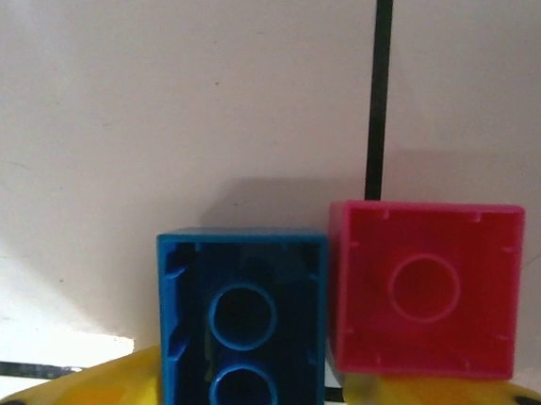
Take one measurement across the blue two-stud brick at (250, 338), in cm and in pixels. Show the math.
Real size ≈ 3.3 cm
Endpoints: (161, 338), (324, 338)
Size in pixels = 324 - 161 = 163 px
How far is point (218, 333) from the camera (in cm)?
8.1
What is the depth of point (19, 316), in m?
0.097
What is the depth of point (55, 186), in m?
0.094
